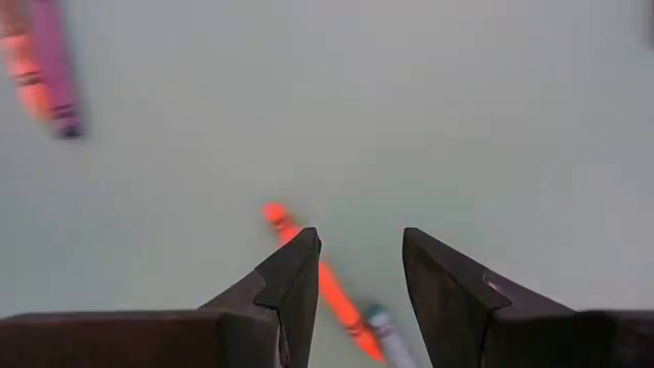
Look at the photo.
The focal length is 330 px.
Which side edge of the frame is the purple crayon at (51,50) farthest from: left or right?
Right
Poking the purple crayon at (51,50) so it drifts toward the orange crayon at (278,216): left or right side, as the camera sees it?
Left
